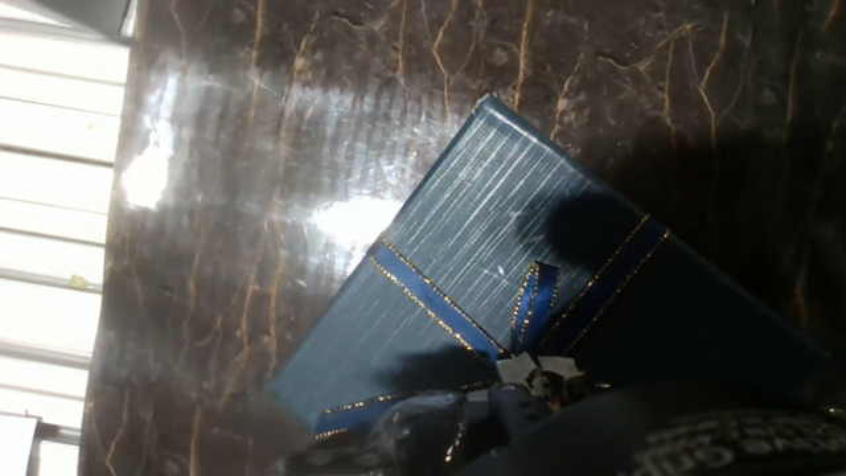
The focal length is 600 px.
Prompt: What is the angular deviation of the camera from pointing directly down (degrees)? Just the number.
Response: 3

